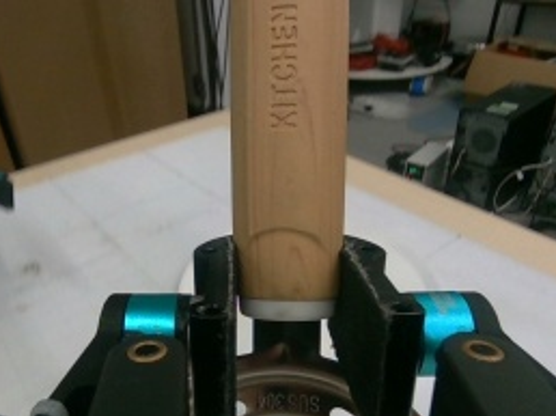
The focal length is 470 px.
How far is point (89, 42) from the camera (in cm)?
178.6
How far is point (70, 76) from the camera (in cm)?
179.9
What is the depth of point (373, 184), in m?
0.532
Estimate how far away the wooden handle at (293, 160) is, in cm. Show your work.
Physical span ≈ 2.3 cm
Opposite edges: (233, 160), (343, 160)
Span in pixels = 343 - 233 = 110 px
Depth = focal length * physical span / span in pixels = 470 * 2.3 / 110 = 9.8 cm
